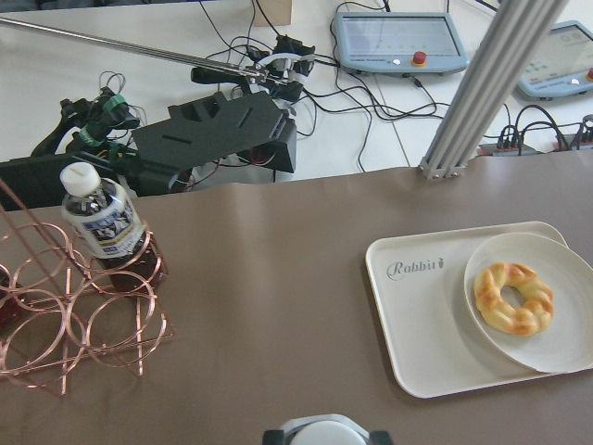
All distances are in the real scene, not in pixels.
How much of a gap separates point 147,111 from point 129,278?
0.485m

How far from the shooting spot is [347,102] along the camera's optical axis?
0.950m

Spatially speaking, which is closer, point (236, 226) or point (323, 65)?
point (236, 226)

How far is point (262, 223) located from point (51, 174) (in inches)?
13.11

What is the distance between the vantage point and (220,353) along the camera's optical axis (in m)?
0.546

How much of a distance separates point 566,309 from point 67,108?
84.9cm

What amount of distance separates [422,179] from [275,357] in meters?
0.377

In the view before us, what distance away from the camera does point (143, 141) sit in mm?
690

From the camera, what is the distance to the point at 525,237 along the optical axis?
0.635 m

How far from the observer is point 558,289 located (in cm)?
61.5

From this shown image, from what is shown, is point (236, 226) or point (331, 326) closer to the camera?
point (331, 326)

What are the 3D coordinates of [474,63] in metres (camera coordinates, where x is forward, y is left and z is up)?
(0.559, -0.231, 0.210)

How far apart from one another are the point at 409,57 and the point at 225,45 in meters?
0.430

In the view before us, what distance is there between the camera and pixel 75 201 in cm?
41.9

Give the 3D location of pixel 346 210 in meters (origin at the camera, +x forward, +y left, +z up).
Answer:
(0.672, -0.076, 0.022)

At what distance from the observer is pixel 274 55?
87.3 cm

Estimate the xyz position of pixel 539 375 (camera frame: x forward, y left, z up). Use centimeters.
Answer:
(55.3, -31.2, -19.3)

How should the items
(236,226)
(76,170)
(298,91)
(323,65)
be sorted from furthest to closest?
1. (323,65)
2. (298,91)
3. (236,226)
4. (76,170)

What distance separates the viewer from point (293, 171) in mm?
819

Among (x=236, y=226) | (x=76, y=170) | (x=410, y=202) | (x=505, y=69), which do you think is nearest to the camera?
(x=76, y=170)

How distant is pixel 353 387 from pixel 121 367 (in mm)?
287

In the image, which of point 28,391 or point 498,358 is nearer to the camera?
point 28,391

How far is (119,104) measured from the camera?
2.483 ft
